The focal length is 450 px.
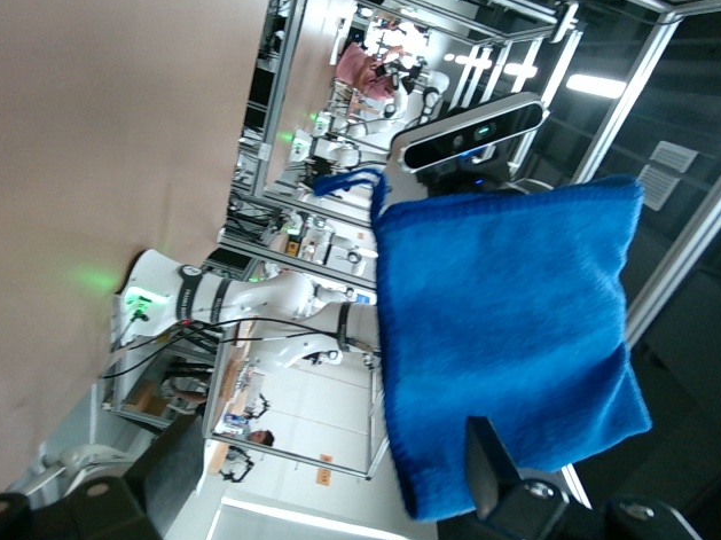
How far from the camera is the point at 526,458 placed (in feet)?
0.686

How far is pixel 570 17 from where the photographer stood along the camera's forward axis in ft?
4.174

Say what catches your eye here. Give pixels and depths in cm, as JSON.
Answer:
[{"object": "towel", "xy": [508, 338], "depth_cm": 20.1}]

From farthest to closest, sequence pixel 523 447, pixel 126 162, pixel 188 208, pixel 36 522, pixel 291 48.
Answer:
pixel 291 48 → pixel 188 208 → pixel 126 162 → pixel 523 447 → pixel 36 522

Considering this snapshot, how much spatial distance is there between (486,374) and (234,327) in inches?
34.39

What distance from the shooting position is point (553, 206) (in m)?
0.202

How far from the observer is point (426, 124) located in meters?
0.280

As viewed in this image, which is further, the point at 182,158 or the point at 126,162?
the point at 182,158

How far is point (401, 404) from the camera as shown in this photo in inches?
7.70

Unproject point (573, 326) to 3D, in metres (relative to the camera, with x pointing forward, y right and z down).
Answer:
(0.207, 0.100, 0.026)

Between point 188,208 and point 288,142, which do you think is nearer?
point 188,208

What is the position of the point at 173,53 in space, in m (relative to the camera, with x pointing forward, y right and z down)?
(0.855, -0.360, -0.418)

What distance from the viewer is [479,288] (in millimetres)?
198

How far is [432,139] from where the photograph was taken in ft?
0.887

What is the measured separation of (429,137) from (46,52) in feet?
1.728

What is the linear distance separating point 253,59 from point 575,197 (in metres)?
1.429

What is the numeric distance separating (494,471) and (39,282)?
738 mm

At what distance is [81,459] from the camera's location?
1.368 metres
